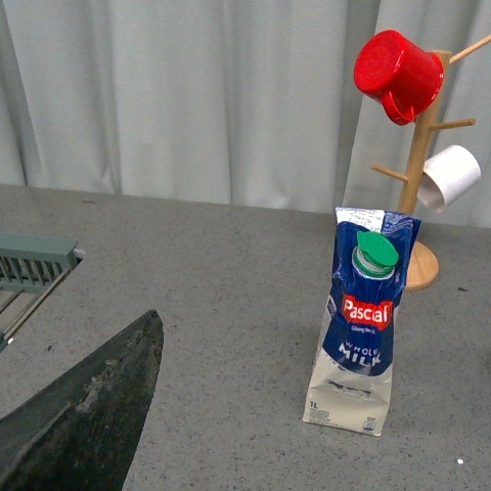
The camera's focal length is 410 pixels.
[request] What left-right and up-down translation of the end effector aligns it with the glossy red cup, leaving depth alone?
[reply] 9.3 cm right and 1.8 cm up
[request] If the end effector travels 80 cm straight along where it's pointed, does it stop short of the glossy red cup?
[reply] no
